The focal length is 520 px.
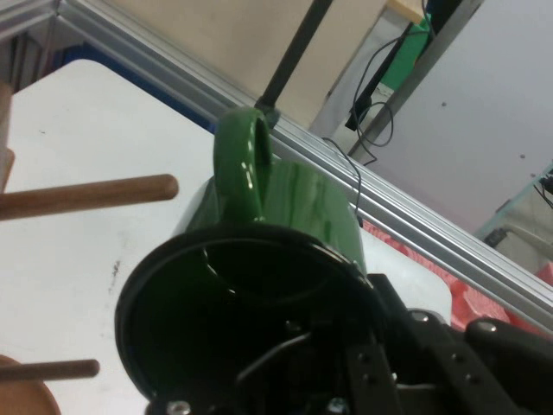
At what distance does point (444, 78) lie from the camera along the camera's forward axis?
38.85 inches

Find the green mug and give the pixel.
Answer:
[285,234]

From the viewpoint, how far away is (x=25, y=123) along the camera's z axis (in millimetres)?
589

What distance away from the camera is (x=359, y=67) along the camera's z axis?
962 mm

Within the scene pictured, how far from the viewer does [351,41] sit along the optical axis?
0.846m

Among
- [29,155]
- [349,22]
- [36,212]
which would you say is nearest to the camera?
[36,212]

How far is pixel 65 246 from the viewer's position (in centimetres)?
51.1

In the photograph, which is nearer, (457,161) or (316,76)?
(316,76)

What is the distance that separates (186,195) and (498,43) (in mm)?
639

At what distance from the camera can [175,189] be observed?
0.563ft

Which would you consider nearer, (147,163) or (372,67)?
(147,163)

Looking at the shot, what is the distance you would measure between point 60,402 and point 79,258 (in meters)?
0.142

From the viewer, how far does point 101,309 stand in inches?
19.06

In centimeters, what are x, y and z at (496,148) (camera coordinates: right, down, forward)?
(42.6, -11.4, 102.4)

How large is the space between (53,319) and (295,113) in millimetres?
606

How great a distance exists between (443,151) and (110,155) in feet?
2.264

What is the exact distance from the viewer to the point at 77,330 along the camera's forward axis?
46.0cm

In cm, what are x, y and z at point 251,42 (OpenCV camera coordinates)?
(-4.4, -27.7, 88.5)
